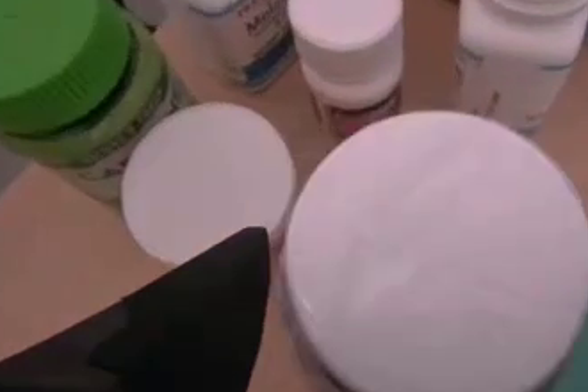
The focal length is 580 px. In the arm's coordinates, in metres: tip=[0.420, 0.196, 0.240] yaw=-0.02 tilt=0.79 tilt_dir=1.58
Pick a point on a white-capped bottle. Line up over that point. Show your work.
White-capped bottle: at (439, 266)
Going straight down, the gripper lands at: (432, 255)
Offset right in the image ≈ -0.001 m
Offset up in the image ≈ -0.007 m
Image right, in the arm's axes = (cos(yaw), sin(yaw)) = (cos(-0.02), sin(-0.02)) = (1.000, -0.020)
Image up, in the arm's axes = (-sin(yaw), cos(yaw)) = (0.020, 1.000)
Move = offset right × image right + offset up × image up = -0.001 × (1.000, -0.020) + (-0.007) × (0.020, 1.000) = (-0.001, -0.007) m
New position = tip + move = (0.420, 0.196) + (-0.001, -0.007) = (0.419, 0.189) m
Length of the move = √((-0.001)² + (-0.007)²) = 0.007 m
Already lined up (within 0.02 m)? 0.007 < 0.02, so yes
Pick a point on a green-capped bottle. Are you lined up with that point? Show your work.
Green-capped bottle: at (29, 32)
Going straight down, the gripper lands at: (432, 255)
Offset right in the image ≈ -0.085 m
Offset up in the image ≈ 0.046 m
Image right, in the arm's axes = (cos(yaw), sin(yaw)) = (cos(-0.02), sin(-0.02)) = (1.000, -0.020)
Image up, in the arm's axes = (-sin(yaw), cos(yaw)) = (0.020, 1.000)
Move = offset right × image right + offset up × image up = -0.085 × (1.000, -0.020) + 0.046 × (0.020, 1.000) = (-0.084, 0.048) m
New position = tip + move = (0.420, 0.196) + (-0.084, 0.048) = (0.336, 0.244) m
Length of the move = √((-0.084)² + 0.048²) = 0.097 m
Lined up (within 0.02 m)? 0.097 ≥ 0.02, so no
